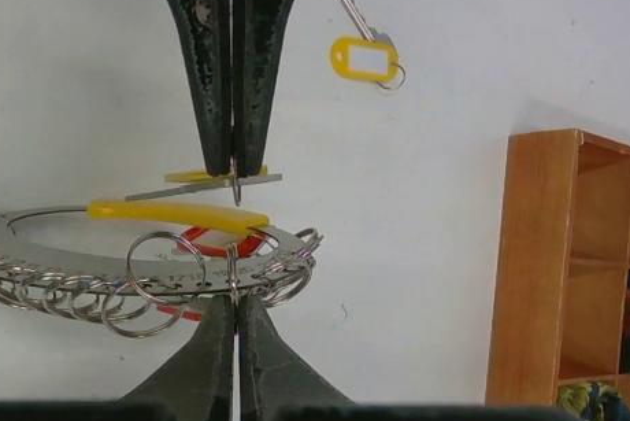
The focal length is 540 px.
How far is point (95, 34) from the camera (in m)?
0.23
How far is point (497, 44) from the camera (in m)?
0.38
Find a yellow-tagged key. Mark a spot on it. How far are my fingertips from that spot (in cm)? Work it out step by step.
Where the fingertips would meet: at (238, 305), depth ≈ 14.9 cm
Yellow-tagged key: at (356, 58), depth ≈ 30.8 cm
Ahead = object depth - fingertip depth = 30.8 - 14.9 = 15.9 cm
Right of the fingertips ≈ 6.7 cm
Down from the fingertips ≈ -12.4 cm
Straight-line distance = √(ahead² + right² + down²) = √(15.9² + 6.7² + (-12.4)²) = 21.2 cm
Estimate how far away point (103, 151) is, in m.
0.24
